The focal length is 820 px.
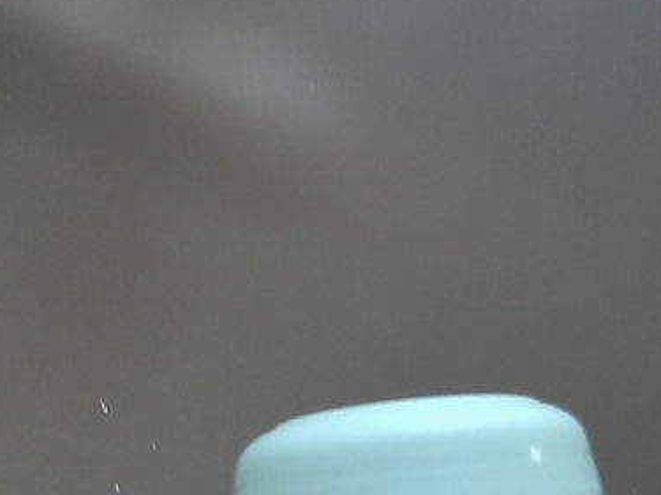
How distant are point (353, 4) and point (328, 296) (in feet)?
0.484

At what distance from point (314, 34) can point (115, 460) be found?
235 millimetres

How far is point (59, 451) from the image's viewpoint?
0.421 meters

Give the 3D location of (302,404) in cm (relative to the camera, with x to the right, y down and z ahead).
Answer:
(-1.3, 7.3, 37.9)

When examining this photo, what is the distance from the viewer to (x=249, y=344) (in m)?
0.397

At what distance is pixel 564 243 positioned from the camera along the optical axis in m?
0.352

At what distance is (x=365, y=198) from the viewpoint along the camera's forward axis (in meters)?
0.393

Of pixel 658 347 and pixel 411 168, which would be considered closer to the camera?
pixel 658 347

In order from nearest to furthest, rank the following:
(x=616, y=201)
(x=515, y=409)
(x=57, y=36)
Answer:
(x=515, y=409), (x=616, y=201), (x=57, y=36)

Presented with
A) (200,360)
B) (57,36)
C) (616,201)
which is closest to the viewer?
(616,201)

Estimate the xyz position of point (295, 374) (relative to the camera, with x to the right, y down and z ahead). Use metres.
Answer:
(-0.017, 0.060, 0.385)

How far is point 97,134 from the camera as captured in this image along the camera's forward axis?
460 millimetres

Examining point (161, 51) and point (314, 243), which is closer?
point (314, 243)

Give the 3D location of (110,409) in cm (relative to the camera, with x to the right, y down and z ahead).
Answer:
(-11.1, 8.2, 41.6)

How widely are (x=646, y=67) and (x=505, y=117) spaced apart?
2.52 inches

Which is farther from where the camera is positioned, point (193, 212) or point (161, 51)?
point (161, 51)

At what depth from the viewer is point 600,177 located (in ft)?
1.161

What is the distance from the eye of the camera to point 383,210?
38.8 centimetres

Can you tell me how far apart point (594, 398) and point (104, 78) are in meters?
0.309

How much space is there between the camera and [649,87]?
35.5cm

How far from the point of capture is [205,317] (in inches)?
16.10

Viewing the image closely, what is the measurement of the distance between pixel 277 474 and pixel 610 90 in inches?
11.19

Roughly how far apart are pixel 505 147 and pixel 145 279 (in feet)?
0.631
